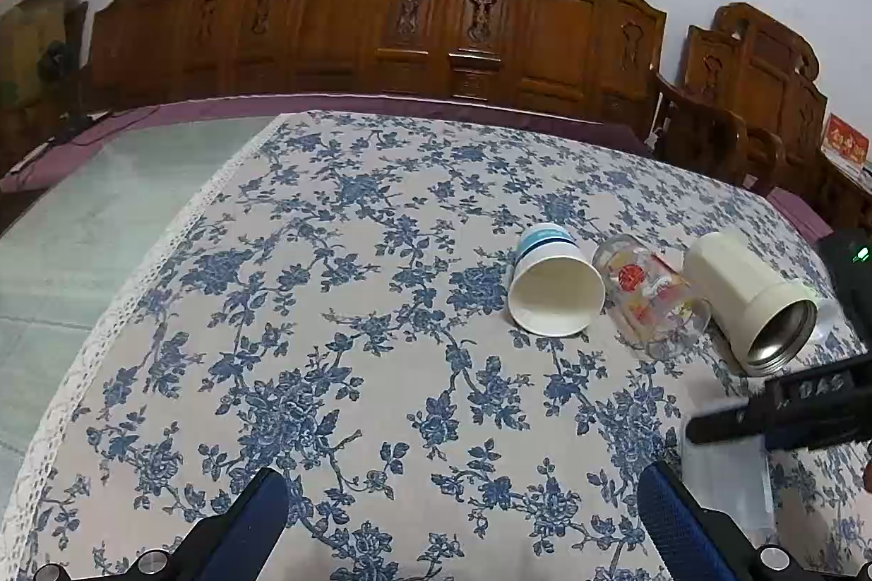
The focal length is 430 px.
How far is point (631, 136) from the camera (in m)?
1.168
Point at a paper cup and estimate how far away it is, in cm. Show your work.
Position in the image: (555, 289)
Endpoints: (509, 315), (584, 258)
Apparent span = √((584 − 509)² + (315 − 258)²) = 94 px
Physical span ≈ 7.0 cm
Depth = focal length × physical span ÷ apparent span = 430 × 7.0 ÷ 94 = 32.0 cm
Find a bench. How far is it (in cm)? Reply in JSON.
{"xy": [371, 20], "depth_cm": 104.1}
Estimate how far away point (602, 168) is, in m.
0.627
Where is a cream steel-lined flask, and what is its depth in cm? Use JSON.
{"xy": [752, 303], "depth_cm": 30.6}
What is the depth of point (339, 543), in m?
0.203
